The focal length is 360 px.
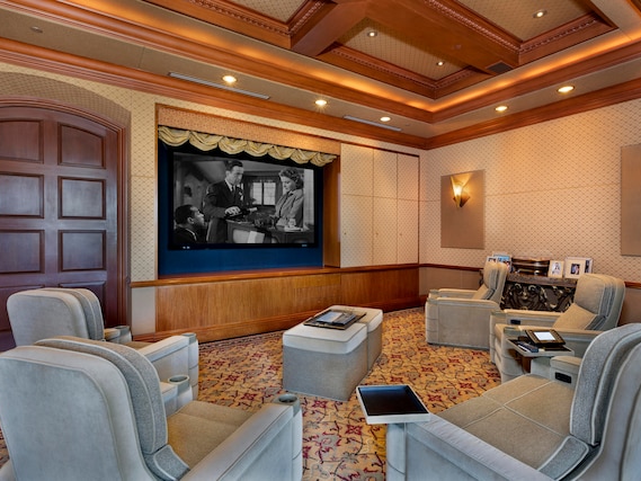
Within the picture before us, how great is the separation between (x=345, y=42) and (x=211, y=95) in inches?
66.8

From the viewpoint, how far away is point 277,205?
5500 mm

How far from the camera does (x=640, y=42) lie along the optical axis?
133 inches

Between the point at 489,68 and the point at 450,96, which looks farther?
the point at 450,96

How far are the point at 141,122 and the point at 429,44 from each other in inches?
124

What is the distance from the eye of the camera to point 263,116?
485 centimetres

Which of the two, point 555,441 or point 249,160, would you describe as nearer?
point 555,441

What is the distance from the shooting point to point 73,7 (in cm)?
298

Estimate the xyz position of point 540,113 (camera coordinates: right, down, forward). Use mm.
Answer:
(3007, -1741, 4809)

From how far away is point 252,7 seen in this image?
333 centimetres

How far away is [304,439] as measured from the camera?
238 cm

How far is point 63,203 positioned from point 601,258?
6.12 metres

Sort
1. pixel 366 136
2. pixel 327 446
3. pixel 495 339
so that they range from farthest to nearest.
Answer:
1. pixel 366 136
2. pixel 495 339
3. pixel 327 446

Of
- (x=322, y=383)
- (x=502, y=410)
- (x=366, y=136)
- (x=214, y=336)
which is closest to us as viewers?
(x=502, y=410)

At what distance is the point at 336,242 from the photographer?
5.67 metres

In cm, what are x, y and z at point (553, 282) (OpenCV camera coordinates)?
(282, 50, 424)

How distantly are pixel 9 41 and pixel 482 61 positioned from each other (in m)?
4.58

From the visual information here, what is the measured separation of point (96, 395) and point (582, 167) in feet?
17.6

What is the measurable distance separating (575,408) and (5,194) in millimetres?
4729

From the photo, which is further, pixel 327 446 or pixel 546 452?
pixel 327 446

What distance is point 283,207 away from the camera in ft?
18.2

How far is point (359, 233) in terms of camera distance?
5800 mm

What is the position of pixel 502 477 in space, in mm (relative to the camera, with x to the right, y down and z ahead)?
(582, 753, 1125)
